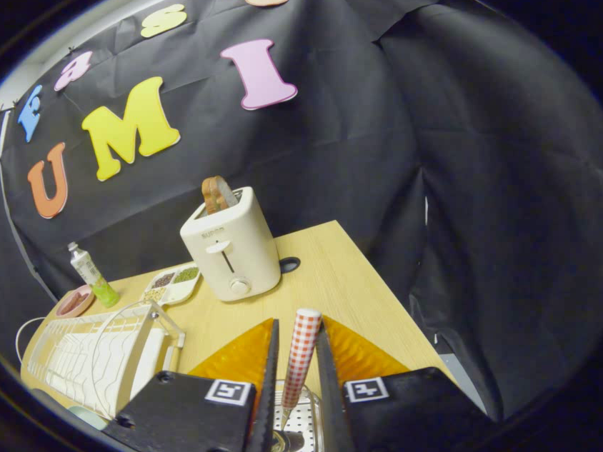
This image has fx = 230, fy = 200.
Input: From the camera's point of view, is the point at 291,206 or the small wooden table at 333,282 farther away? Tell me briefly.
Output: The point at 291,206.
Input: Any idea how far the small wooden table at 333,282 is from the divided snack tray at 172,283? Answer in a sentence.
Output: They're about 14.6 in apart.
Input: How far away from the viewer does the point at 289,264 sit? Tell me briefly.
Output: About 17.9 in from the camera.
